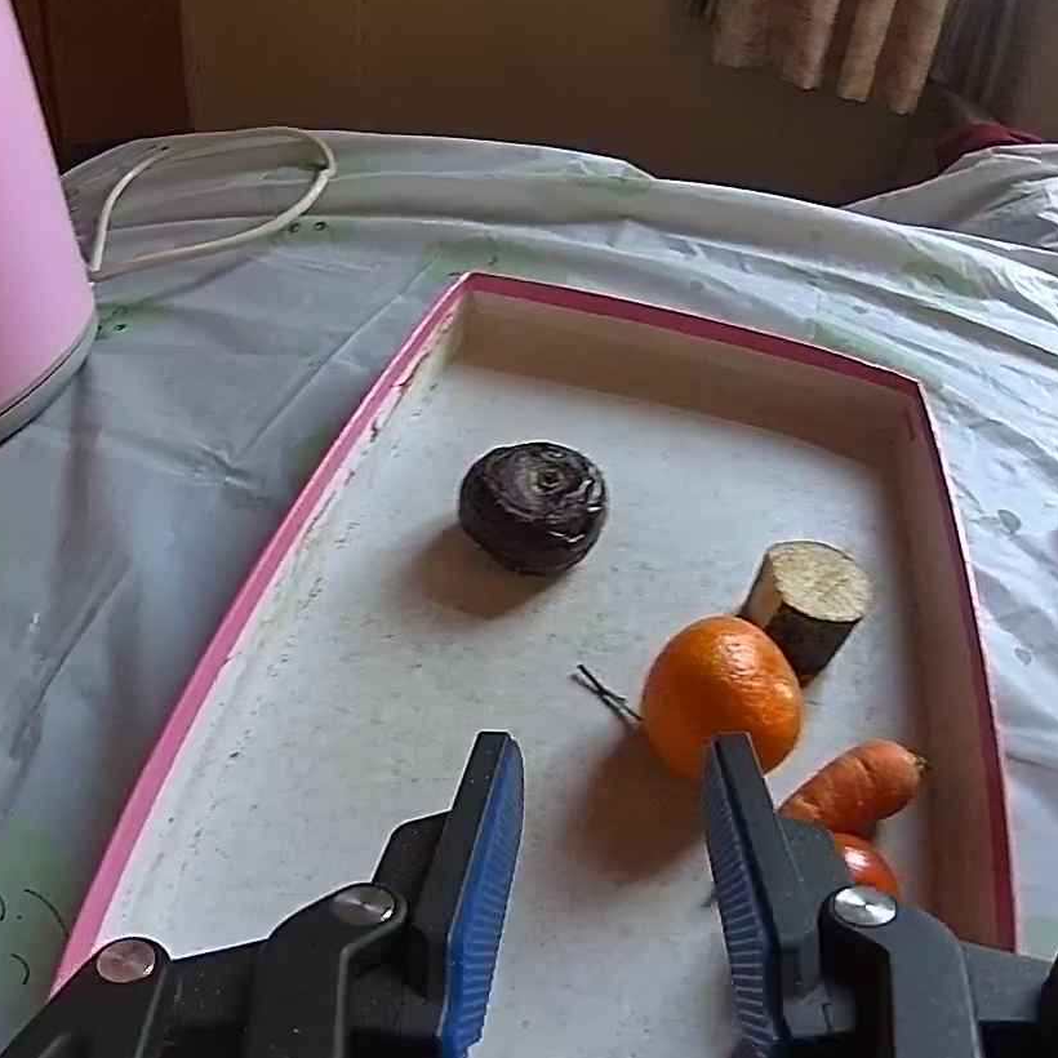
<question>If the aim is to nudge the carrot at x=875, y=774 so it ends up nearer the dark wrinkled fruit at x=532, y=501, should the gripper contact the carrot at x=875, y=774 on its left or right side from the camera's perspective?
a. left
b. right</question>
<answer>b</answer>
<question>Once the picture is given a quarter turn to the left, is the dark wrinkled fruit at x=532, y=501 positioned lower or higher than the carrot at x=875, y=774?
a. higher
b. lower</question>
<answer>b</answer>
